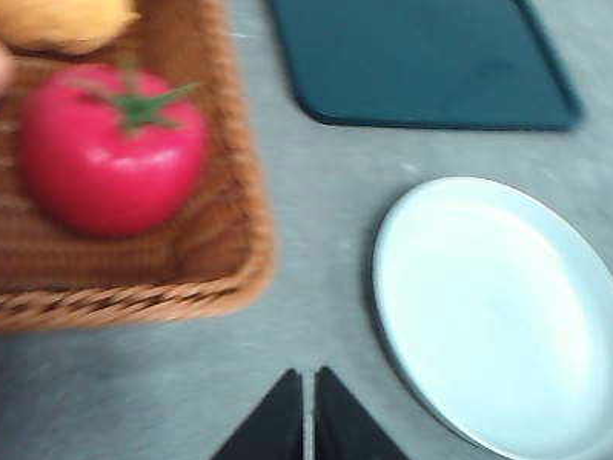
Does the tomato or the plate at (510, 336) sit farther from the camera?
The plate
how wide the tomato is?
About 3 inches
